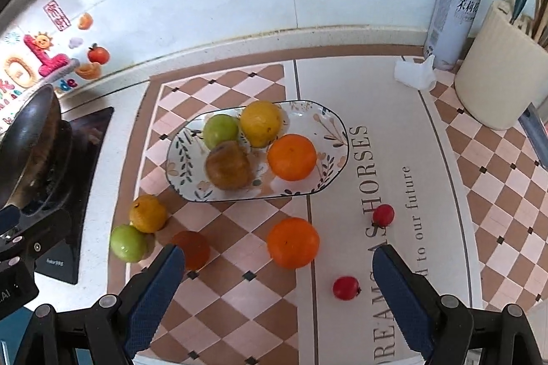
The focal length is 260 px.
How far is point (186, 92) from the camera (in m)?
0.480
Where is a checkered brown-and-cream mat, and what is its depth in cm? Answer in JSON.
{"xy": [237, 294], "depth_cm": 31.3}
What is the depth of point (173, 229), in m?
0.363
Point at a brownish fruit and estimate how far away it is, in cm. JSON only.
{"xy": [229, 165], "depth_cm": 32.0}
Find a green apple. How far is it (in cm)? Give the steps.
Pixel: (221, 131)
Edges: (202, 136), (238, 122)
Apparent size = √((238 − 202)² + (136 − 122)²) = 39 px
Real size ≈ 5.7 cm
Distance = focal length × real size ÷ apparent size = 260 × 5.7 ÷ 39 = 38.0 cm
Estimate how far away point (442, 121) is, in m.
0.374
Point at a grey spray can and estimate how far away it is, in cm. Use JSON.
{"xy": [454, 13], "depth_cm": 30.2}
